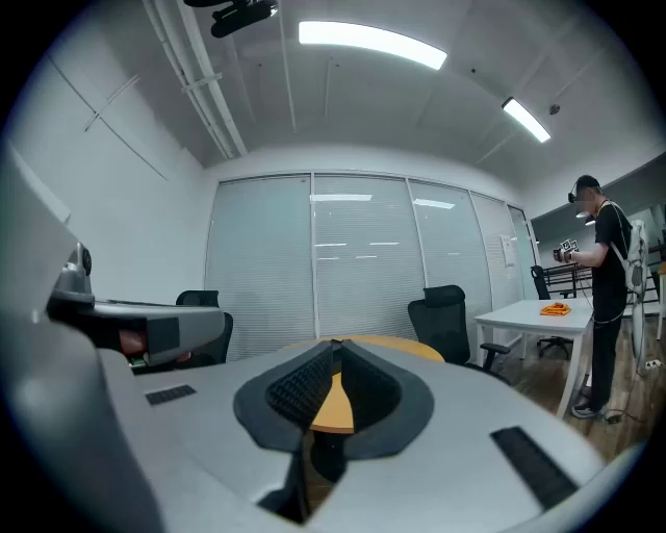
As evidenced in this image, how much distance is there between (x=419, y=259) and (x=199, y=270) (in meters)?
2.135

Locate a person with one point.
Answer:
(599, 281)

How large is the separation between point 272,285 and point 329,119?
7.154ft

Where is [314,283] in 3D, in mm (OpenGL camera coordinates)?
(-188, -150, -1321)

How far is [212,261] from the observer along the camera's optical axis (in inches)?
49.67

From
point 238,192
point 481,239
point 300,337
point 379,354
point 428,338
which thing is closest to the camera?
point 379,354

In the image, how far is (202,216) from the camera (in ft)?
4.219

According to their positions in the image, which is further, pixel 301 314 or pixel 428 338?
pixel 301 314

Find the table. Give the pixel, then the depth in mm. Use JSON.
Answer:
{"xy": [402, 344], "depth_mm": 914}

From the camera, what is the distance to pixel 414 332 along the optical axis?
1.332 metres

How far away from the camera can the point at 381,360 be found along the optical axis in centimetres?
7.3

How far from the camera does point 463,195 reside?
1.693 meters

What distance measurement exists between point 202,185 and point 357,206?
1.743m

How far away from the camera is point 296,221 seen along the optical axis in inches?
55.17

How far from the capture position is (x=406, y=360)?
69 millimetres

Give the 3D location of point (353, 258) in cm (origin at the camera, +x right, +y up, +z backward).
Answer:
(14.6, 6.6, -139.6)

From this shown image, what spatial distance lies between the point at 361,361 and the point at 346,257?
4.326 ft

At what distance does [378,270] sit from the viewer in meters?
1.399

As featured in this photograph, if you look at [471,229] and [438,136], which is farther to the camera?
[438,136]
